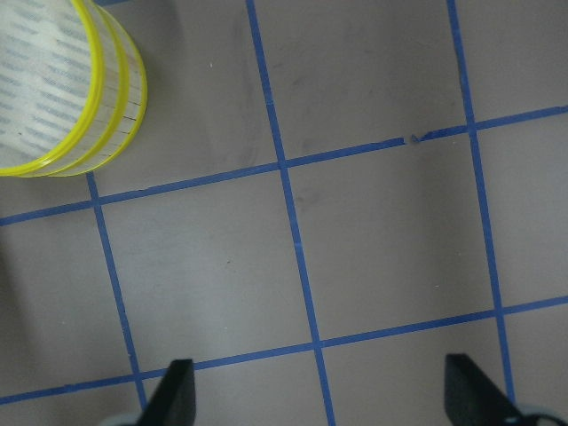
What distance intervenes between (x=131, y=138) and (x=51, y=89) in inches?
4.18

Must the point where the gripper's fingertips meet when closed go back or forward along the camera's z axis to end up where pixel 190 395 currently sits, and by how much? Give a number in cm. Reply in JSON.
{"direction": "back", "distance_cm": 2.1}

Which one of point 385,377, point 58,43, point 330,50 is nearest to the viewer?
point 58,43

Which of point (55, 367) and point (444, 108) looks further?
point (55, 367)

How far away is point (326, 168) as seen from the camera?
1.691ft

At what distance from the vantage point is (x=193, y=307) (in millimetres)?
537

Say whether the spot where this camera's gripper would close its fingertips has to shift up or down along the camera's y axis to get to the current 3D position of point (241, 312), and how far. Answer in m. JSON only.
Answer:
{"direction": "down", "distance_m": 0.074}

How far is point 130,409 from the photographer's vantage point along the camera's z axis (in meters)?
0.553

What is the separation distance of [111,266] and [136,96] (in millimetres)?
220

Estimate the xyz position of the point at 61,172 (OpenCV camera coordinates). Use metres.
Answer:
(-0.263, -0.044, 0.472)

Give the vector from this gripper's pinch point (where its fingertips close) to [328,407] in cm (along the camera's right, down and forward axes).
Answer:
(4.2, 20.4, 38.7)

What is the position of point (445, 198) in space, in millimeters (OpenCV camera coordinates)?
(197, -15, 516)

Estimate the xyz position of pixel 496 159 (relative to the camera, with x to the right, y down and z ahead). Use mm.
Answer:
(258, -64, 510)

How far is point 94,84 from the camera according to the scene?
1.277 ft

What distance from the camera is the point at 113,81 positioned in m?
0.421

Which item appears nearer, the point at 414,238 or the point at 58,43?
the point at 58,43

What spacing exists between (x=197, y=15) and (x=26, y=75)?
0.667 feet

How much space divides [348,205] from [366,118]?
4.35 inches

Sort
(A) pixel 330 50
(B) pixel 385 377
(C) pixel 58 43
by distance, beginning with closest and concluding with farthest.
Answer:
1. (C) pixel 58 43
2. (A) pixel 330 50
3. (B) pixel 385 377

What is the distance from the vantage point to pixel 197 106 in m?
0.511

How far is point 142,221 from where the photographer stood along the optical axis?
20.74 inches

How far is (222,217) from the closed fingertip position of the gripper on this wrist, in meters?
0.381

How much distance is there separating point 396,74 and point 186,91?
0.259m

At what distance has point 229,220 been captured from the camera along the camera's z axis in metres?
0.524

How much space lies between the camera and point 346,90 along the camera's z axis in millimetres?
505

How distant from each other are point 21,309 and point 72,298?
7.1 cm

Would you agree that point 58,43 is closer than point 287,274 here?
Yes
